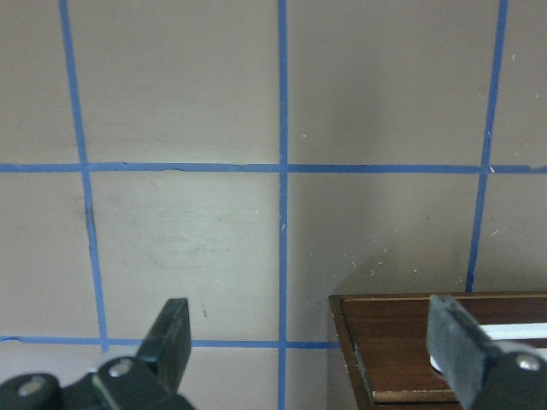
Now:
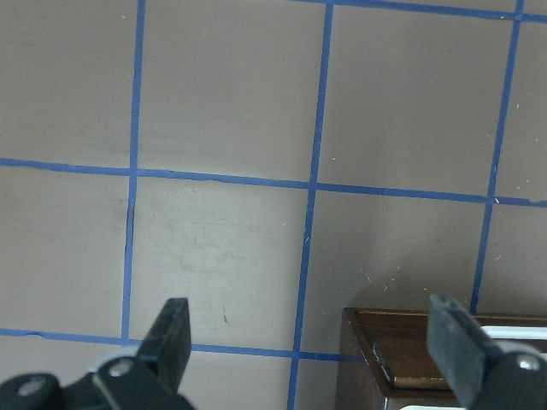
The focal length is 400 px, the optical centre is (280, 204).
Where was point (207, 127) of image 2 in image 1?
[159, 111]
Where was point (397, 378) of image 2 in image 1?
[375, 393]
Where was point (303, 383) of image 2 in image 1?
[291, 370]
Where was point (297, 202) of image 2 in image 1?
[268, 187]
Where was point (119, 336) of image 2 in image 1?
[98, 336]
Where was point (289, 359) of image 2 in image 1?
[276, 349]
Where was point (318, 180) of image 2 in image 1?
[289, 161]
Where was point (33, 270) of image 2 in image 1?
out of view
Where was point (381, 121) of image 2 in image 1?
[357, 88]
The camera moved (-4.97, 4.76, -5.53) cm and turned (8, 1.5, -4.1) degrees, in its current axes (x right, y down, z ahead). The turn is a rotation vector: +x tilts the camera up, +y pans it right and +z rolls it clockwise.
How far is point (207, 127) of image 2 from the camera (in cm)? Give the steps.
Match in image 1: (159, 111)
Lens distortion: small
Corrected for the turn = (159, 111) rotated by (-8, -1.5, 4.1) degrees = (155, 159)
Parallax in x = 155 - 207 = -52 px
Pixels from centre = 155 - 280 = -125 px
Depth = (focal length × move right - pixels from centre × move ahead) / parallax = (400 × (-4.97) - (-125) × (-5.53)) / (-52) = (-1988 - 691.25) / (-52) = -2679.25 / (-52) = 51.5 cm
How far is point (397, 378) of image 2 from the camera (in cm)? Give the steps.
Match in image 1: (375, 393)
Lens distortion: small
Corrected for the turn = (375, 393) rotated by (-8, -1.5, 4.1) degrees = (354, 472)
Parallax in y = 472 - 378 = 94 px
Pixels from centre = 472 - 204 = 268 px
Depth = (focal length × move down - pixels from centre × move ahead) / parallax = (400 × 4.76 - 268 × (-5.53)) / 94 = (1904 - (-1482.04)) / 94 = 3386.04 / 94 = 36.0 cm
